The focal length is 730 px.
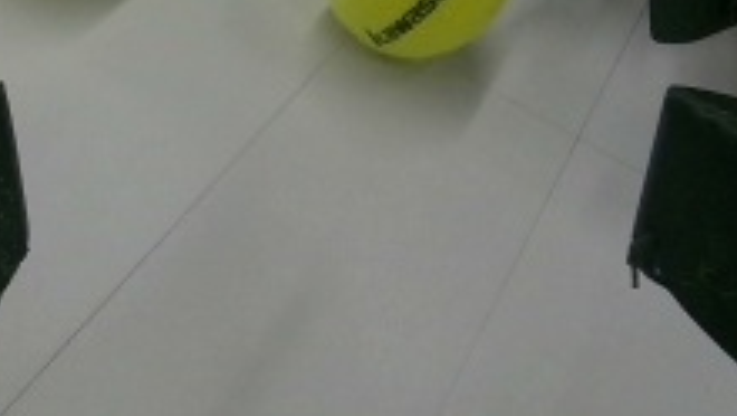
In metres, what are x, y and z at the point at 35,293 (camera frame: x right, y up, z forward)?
(-0.090, -0.023, 0.189)

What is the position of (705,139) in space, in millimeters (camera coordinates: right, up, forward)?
(39, 8, 89)

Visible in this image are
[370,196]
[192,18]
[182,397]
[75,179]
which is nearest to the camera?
[182,397]

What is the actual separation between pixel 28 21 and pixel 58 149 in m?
0.058

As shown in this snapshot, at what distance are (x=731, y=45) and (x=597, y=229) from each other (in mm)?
139

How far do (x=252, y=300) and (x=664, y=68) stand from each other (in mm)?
207

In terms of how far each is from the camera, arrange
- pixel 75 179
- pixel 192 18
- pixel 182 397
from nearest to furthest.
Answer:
pixel 182 397 → pixel 75 179 → pixel 192 18

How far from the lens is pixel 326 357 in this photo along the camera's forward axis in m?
0.203

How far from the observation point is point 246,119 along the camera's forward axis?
0.795ft

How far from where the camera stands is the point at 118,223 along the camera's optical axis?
0.208 meters

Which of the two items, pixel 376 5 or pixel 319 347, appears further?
pixel 376 5

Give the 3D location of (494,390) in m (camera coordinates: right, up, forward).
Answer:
(0.035, -0.051, 0.212)

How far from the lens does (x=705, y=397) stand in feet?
0.752

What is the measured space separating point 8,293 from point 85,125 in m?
0.062

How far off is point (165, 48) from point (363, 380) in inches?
5.28

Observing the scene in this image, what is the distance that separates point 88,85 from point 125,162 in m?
0.035

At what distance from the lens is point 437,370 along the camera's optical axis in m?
0.210

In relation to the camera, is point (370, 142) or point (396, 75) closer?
point (370, 142)

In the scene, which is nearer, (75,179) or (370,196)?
(75,179)

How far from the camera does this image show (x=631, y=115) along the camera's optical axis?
0.293m

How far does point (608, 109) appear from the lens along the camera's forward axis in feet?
0.958

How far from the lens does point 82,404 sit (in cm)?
17.7

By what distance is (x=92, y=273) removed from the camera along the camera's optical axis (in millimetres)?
197
